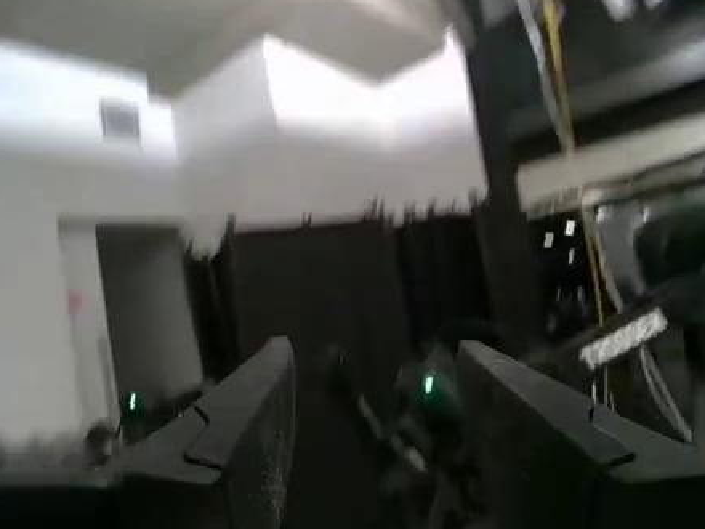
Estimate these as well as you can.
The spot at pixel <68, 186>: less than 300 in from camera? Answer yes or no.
yes
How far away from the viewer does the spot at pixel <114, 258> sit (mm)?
3689 mm
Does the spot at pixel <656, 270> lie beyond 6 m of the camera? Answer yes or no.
no
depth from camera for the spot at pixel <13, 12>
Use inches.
112.0 in
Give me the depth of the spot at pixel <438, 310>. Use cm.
292.8 cm
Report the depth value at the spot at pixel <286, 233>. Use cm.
261.4 cm
